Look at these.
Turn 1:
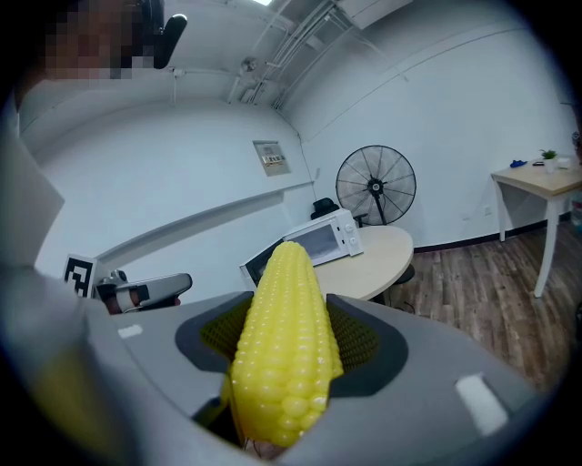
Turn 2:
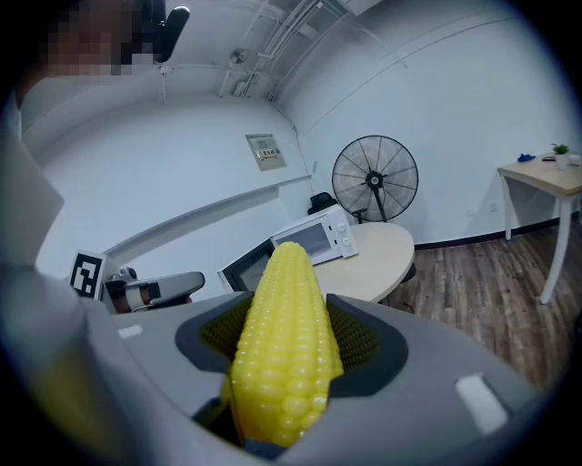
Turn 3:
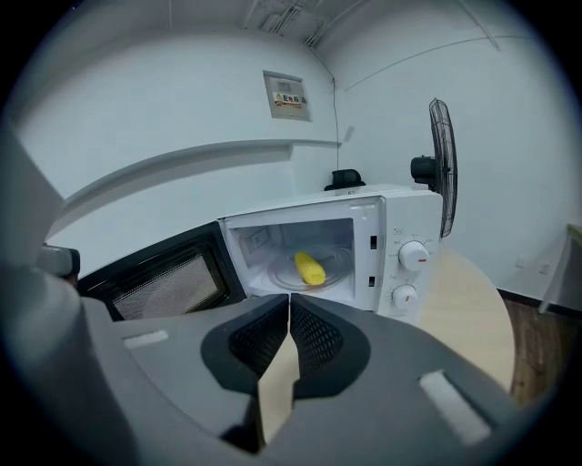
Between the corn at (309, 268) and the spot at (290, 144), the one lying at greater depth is the spot at (290, 144).
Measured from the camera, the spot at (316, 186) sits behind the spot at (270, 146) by 19.0 centimetres.
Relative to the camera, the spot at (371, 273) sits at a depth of 22.0 centimetres.
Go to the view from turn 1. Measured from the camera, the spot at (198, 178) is 118.5 centimetres away.
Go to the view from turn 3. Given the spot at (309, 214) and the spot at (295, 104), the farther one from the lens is the spot at (295, 104).
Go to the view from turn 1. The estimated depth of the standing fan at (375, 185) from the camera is 115.1 centimetres.
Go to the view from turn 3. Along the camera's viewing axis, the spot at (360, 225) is 20.4 centimetres out.
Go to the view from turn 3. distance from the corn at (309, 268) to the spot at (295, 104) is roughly 149.5 centimetres
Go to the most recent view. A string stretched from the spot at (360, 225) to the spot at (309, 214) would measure 8.5 centimetres.
